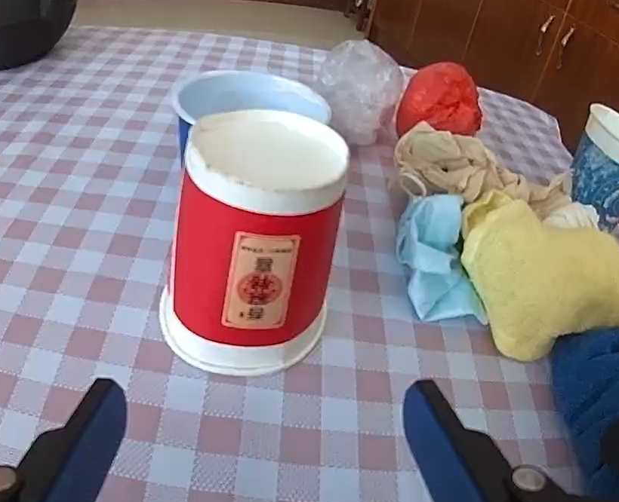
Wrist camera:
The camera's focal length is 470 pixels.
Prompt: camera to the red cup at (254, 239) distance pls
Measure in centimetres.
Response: Roughly 13.5 centimetres.

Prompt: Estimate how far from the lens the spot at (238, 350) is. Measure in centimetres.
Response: Roughly 16.4 centimetres.

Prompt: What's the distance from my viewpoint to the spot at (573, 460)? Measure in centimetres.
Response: Roughly 16.7 centimetres.

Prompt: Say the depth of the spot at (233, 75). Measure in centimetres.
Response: Roughly 25.7 centimetres.

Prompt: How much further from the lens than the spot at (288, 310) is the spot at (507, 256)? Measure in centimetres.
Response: Roughly 3.8 centimetres.

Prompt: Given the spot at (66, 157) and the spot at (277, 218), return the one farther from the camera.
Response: The spot at (66, 157).

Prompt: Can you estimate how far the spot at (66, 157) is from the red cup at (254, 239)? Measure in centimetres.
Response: Roughly 18.4 centimetres.

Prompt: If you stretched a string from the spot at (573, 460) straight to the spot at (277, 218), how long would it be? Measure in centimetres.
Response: Roughly 16.9 centimetres.

